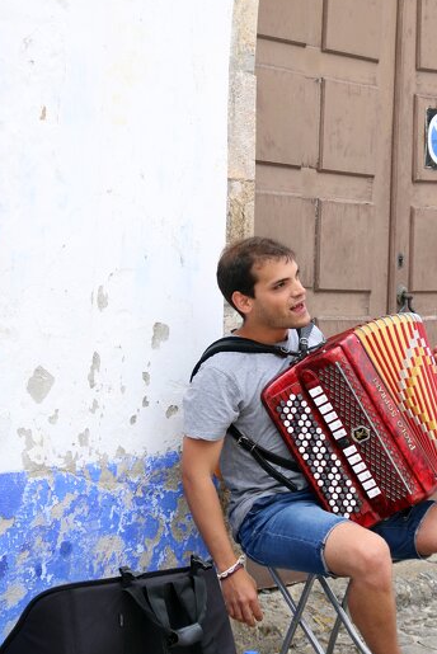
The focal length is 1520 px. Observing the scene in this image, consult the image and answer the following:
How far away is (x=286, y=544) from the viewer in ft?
14.1

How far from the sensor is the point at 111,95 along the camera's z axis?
4511 mm

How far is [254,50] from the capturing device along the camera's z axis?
507cm

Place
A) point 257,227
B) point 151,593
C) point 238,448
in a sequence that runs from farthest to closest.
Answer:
point 257,227 → point 238,448 → point 151,593

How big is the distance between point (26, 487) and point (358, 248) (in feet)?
6.90

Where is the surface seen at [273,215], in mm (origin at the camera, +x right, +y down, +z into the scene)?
(199, -402, 5491)

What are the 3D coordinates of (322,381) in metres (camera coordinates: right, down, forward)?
(0.29, 0.15, 4.29)

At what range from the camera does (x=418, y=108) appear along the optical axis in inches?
244

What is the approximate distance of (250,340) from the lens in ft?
14.9

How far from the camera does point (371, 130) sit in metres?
5.95

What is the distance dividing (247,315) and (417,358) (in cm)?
53

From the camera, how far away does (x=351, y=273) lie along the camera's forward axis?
5.88 m

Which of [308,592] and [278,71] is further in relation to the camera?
[278,71]

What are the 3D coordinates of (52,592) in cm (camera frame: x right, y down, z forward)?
(-41, 65, 371)

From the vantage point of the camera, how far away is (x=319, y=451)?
14.2 feet

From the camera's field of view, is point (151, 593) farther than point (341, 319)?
No

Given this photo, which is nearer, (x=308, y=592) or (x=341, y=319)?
(x=308, y=592)

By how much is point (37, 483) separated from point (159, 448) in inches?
20.7

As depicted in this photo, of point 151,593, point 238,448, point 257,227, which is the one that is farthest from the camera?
point 257,227

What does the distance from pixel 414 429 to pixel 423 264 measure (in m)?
2.01

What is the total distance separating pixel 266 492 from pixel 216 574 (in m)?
0.42

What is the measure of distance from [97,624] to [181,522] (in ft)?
3.59

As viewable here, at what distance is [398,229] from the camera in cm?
611
